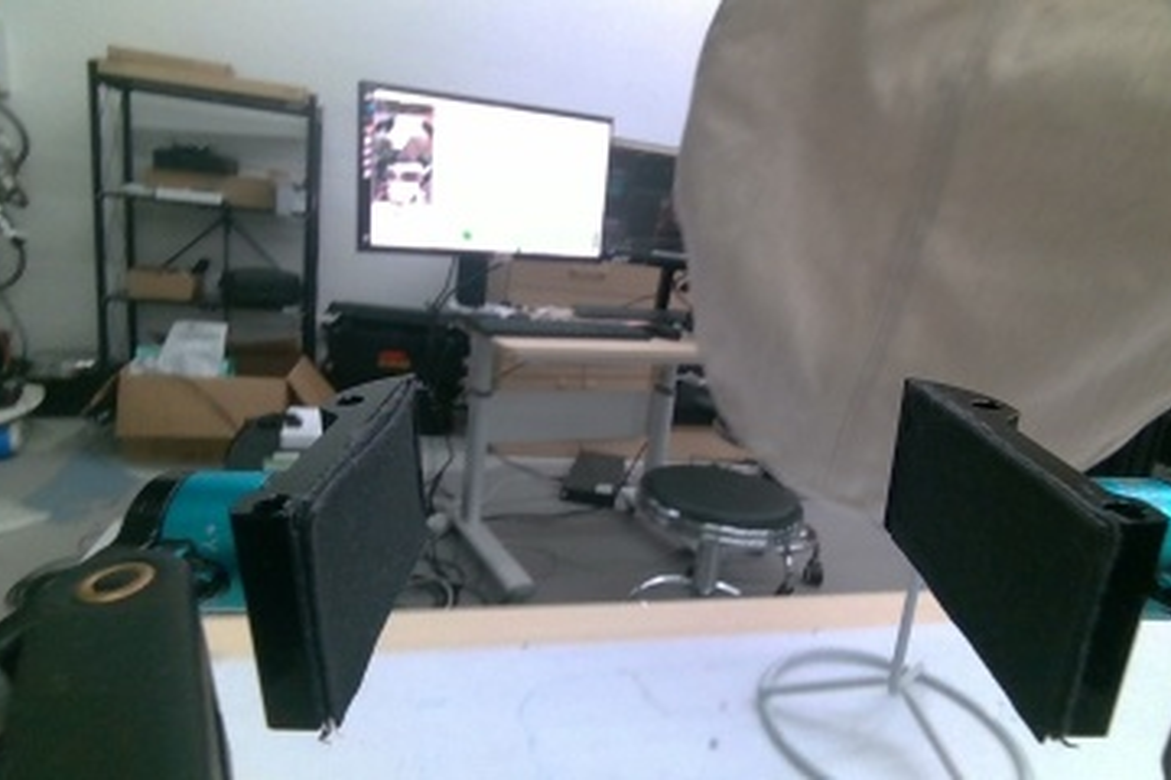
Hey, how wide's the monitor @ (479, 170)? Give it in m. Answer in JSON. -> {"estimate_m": 0.34}
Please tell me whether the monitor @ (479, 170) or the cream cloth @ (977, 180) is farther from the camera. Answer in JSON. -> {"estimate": "monitor"}
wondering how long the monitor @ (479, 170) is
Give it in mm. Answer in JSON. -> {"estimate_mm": 591}
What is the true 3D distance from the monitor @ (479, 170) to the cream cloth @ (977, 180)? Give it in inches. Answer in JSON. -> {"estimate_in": 61}
